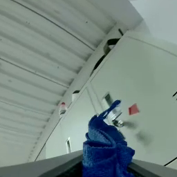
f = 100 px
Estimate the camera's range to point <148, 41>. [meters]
0.297 meters.
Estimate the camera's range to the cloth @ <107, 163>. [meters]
0.065 meters.
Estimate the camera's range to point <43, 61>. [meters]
1.464 meters.
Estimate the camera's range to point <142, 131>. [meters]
0.203 meters.
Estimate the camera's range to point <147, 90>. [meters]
0.237 meters.
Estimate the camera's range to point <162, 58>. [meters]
0.232 meters.
